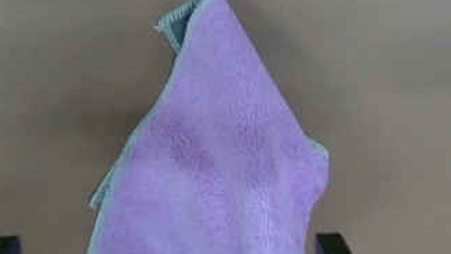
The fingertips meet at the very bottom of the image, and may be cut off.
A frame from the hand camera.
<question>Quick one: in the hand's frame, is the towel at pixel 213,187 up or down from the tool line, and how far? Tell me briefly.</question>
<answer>Move 1.3 inches down.</answer>
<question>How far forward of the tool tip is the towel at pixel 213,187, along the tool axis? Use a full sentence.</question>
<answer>In the pointing direction, the distance still to close between the jaws and the towel at pixel 213,187 is 5.3 inches.</answer>
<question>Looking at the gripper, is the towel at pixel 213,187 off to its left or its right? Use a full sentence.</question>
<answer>In this image, the towel at pixel 213,187 sits on the gripper's right.</answer>
